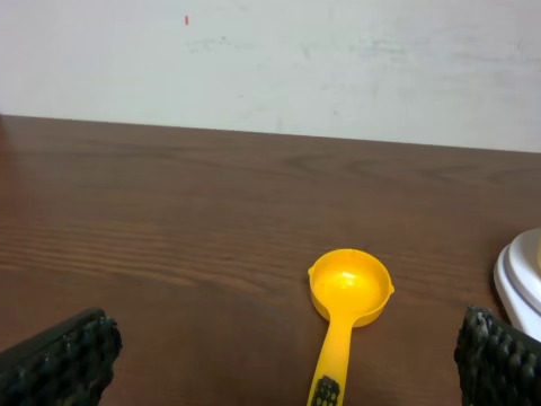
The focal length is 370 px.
> remaining gripper advance to the yellow scoop at <352, 288>? Report lengths in mm.
Approx. 178 mm.
> The yellow scoop at <352, 288> is to the right of the end effector, true?
Yes.
